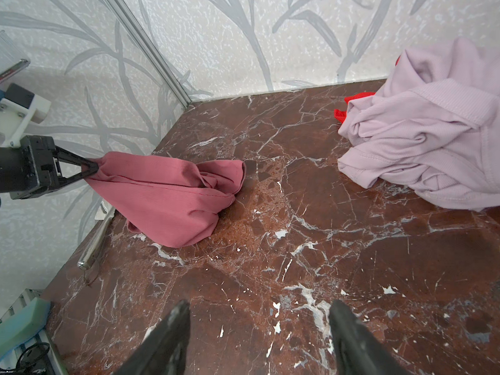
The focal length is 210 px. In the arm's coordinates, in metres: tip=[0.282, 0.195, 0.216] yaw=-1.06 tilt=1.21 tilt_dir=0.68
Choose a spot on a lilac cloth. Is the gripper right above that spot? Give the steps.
Lilac cloth: at (457, 132)
Spot straight below the gripper: (330, 351)
Offset right in the image ≈ 0.175 m
Offset up in the image ≈ 0.150 m
Image right, in the arm's axes = (cos(yaw), sin(yaw)) = (cos(-1.06), sin(-1.06)) = (0.489, -0.872)
Image up, in the arm's axes = (-sin(yaw), cos(yaw)) = (0.872, 0.489)
Move = offset right × image right + offset up × image up = 0.175 × (0.489, -0.872) + 0.150 × (0.872, 0.489) = (0.216, -0.079) m
New position = tip + move = (0.282, 0.195) + (0.216, -0.079) = (0.498, 0.116) m
Length of the move = √(0.216² + (-0.079)²) = 0.230 m
Lined up (within 0.02 m)? 0.230 ≥ 0.02, so no
